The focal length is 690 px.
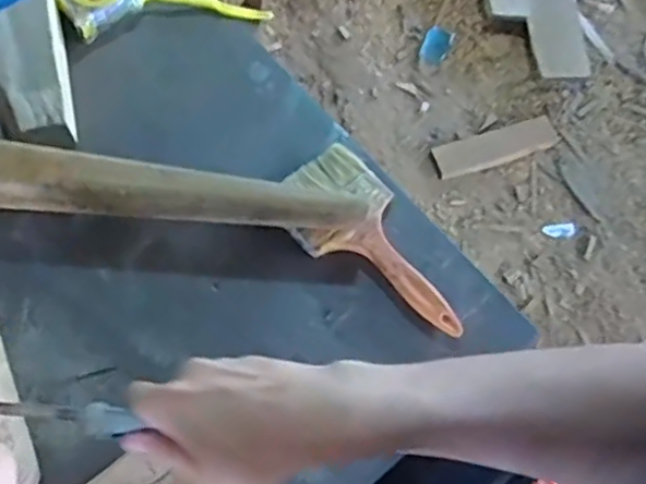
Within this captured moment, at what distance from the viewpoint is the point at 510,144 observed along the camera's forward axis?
5.161ft

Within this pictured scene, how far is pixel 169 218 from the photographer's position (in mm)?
563

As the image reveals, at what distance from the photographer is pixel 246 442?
37.8 centimetres

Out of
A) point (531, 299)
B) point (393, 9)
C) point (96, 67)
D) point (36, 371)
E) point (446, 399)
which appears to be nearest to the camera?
point (446, 399)

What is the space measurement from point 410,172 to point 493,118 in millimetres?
254

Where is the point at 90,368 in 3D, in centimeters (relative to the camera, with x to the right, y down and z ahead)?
(-17.5, 9.5, 51.3)

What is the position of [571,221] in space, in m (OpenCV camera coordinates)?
(0.528, -0.043, 1.495)

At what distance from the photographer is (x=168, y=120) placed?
64.1 centimetres

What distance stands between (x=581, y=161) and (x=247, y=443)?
4.510ft

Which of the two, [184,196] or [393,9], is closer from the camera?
[184,196]

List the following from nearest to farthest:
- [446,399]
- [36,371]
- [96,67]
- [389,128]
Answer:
[446,399] < [36,371] < [96,67] < [389,128]

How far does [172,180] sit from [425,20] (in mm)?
1365

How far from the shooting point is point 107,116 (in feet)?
2.066

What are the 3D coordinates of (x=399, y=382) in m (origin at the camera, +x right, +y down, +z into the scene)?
(0.042, 0.076, 0.379)

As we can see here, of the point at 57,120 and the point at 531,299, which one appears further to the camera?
the point at 531,299

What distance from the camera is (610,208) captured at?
4.969ft

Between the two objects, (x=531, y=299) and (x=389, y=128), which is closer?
(x=531, y=299)

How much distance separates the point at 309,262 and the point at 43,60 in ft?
0.936

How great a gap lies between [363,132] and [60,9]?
0.968 meters

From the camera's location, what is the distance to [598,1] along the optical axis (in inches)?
70.02

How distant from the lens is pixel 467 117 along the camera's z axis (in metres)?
1.596

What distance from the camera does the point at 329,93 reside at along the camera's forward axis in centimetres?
160.7

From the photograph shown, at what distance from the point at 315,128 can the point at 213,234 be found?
0.149 meters
